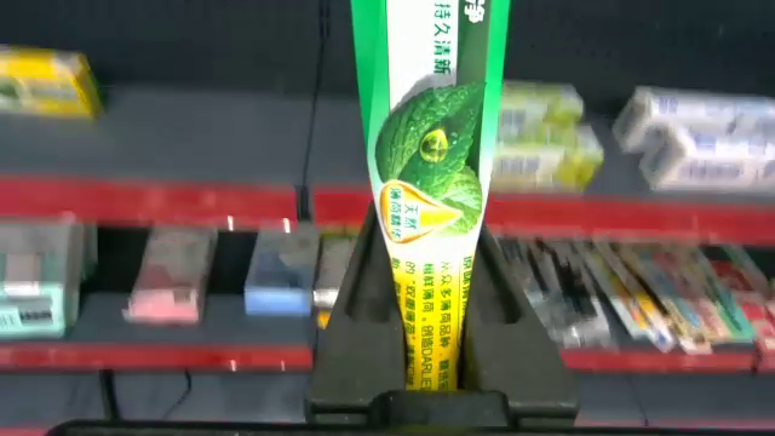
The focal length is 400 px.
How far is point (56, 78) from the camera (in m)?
0.390
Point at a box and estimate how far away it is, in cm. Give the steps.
Pixel: (281, 274)
Edges: (250, 267), (314, 274)
Size in pixels = sqrt((314 - 250)^2 + (274 - 267)^2) = 64 px
True size: about 11.7 cm
Distance = focal length * true size / size in pixels = 400 * 11.7 / 64 = 73.1 cm
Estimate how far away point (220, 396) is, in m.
1.004
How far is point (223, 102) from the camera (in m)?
0.453
